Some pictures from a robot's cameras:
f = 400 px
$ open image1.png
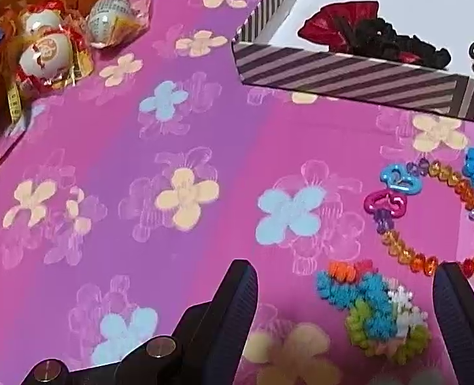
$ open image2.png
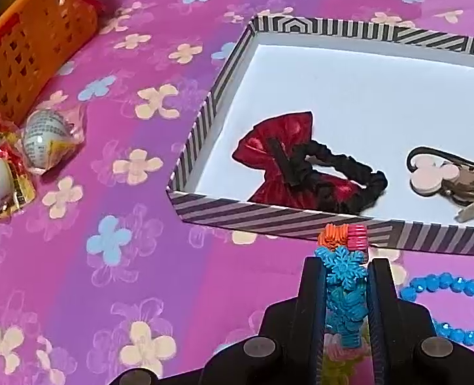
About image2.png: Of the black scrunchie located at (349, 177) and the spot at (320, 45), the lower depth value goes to the black scrunchie located at (349, 177).
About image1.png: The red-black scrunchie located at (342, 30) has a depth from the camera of 268mm.
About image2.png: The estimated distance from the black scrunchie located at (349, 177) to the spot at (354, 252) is 173mm.
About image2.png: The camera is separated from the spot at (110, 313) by 256mm.
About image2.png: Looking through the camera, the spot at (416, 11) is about 433mm away.
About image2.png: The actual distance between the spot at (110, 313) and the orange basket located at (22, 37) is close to 306mm.
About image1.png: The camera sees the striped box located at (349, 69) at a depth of 229mm.
